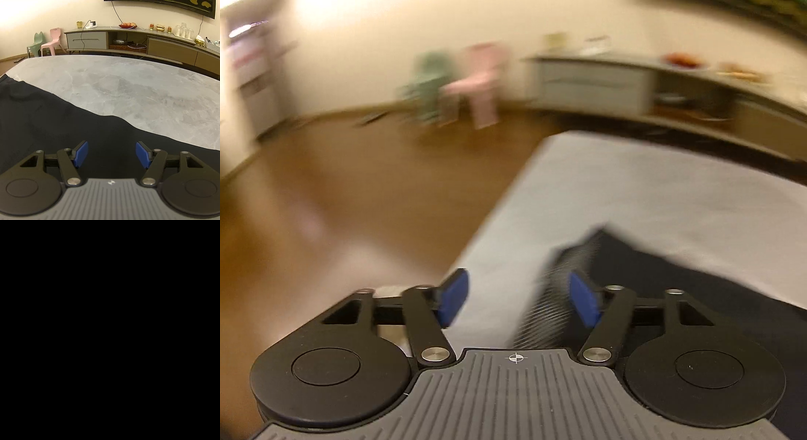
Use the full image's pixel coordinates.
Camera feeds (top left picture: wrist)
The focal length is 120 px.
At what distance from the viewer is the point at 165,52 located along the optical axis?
127.3cm

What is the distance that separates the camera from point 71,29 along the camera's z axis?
1819 mm

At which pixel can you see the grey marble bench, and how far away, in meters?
(145, 88), 0.320 meters

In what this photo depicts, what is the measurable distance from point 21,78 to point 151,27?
165.8cm

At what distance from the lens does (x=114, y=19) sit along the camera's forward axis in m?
1.53

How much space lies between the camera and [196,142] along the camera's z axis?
0.641 feet

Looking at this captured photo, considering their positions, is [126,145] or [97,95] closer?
[126,145]

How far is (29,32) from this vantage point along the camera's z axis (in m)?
2.04

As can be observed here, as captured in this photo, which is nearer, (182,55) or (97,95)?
(97,95)

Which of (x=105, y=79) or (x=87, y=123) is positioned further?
(x=105, y=79)

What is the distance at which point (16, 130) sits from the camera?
0.705 ft

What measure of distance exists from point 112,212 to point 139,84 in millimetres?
322

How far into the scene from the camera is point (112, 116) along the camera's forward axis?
9.58 inches

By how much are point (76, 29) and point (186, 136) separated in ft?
6.37

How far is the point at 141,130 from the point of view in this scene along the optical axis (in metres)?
0.22

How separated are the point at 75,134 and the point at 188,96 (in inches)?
11.67

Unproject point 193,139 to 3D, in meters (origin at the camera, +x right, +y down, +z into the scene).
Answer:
(0.157, 0.054, 0.201)

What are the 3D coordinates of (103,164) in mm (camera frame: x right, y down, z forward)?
(-10, 78, 176)
